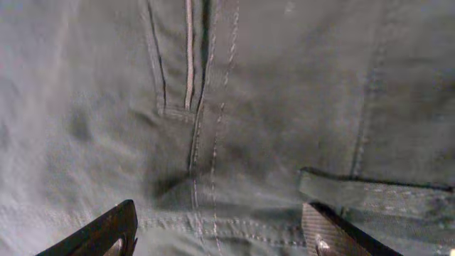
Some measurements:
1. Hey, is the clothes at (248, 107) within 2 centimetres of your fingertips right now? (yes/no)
no
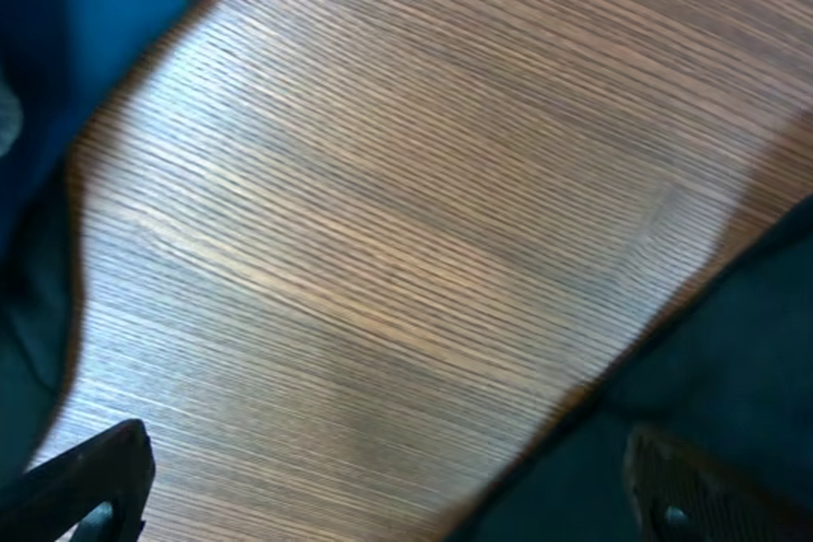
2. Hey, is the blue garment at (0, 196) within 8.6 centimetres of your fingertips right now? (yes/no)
no
